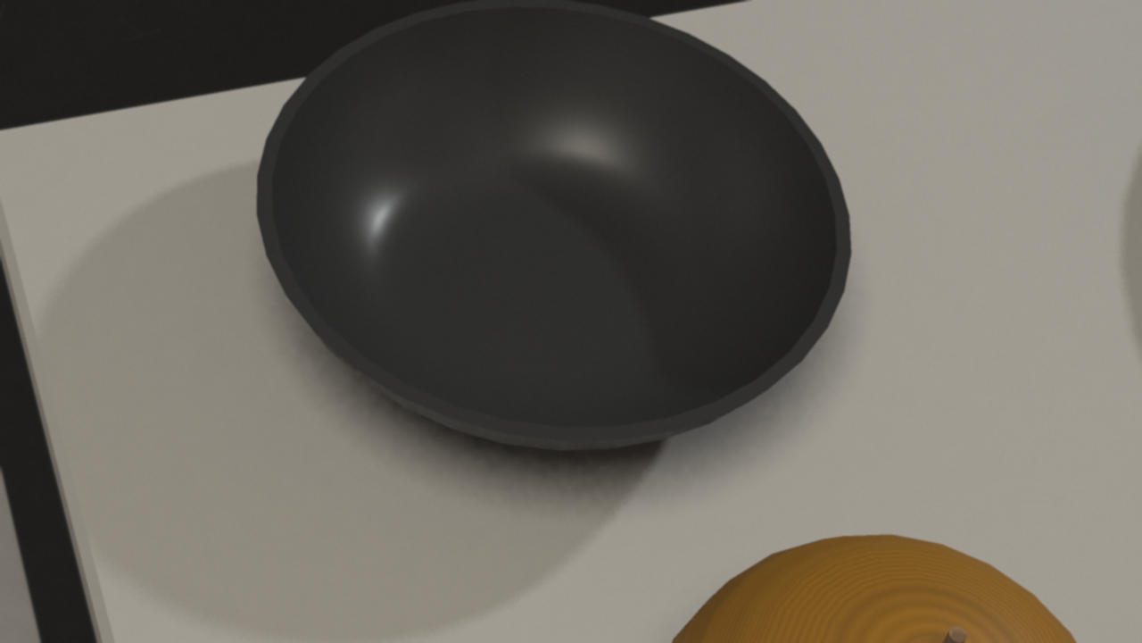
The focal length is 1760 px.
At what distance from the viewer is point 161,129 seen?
0.393 m

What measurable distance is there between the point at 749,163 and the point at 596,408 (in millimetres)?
68

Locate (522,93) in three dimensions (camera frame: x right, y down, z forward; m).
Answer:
(-0.011, -0.051, 0.392)

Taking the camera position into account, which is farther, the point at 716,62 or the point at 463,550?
the point at 716,62

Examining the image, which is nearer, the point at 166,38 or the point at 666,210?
the point at 666,210

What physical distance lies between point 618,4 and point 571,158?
8.54 inches

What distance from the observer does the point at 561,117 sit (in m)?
0.394

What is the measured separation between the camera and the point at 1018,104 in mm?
432

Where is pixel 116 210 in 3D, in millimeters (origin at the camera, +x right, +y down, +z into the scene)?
(-97, -24, 376)

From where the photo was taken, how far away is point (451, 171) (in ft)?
1.268

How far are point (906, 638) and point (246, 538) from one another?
5.24 inches

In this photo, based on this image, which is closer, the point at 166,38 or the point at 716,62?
the point at 716,62

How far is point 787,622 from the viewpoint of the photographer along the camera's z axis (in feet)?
0.847

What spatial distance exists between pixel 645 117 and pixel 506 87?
0.032m

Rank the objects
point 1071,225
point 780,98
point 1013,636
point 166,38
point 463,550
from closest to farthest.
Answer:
point 1013,636
point 463,550
point 780,98
point 1071,225
point 166,38

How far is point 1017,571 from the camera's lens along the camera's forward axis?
34.6cm

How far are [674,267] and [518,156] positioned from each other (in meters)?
0.044

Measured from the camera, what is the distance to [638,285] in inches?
14.77

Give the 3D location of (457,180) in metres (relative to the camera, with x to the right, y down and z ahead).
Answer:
(-0.025, -0.031, 0.387)

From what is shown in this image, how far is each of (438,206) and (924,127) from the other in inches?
4.83

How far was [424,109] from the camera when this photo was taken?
0.385 metres

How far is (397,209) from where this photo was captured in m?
0.377

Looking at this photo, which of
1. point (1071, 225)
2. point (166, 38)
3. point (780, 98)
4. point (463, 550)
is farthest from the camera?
point (166, 38)
